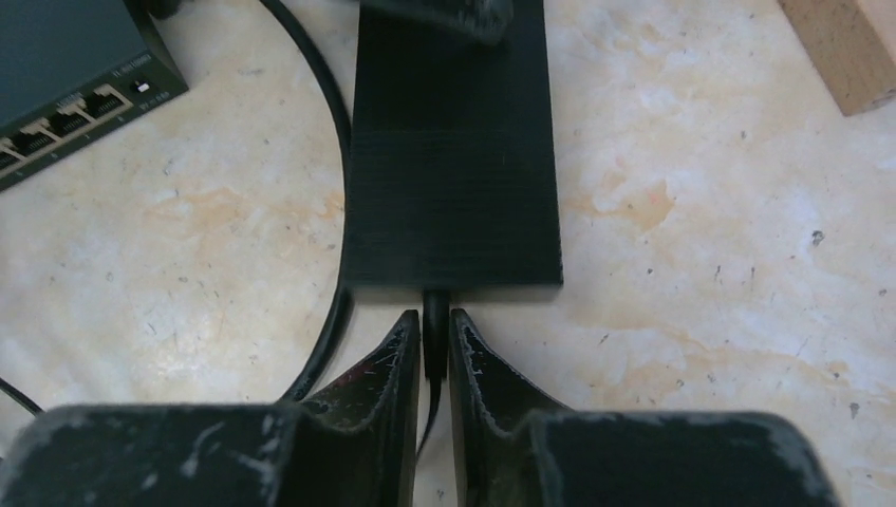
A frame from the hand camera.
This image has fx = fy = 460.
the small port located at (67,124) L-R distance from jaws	left 14 cm
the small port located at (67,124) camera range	17 cm
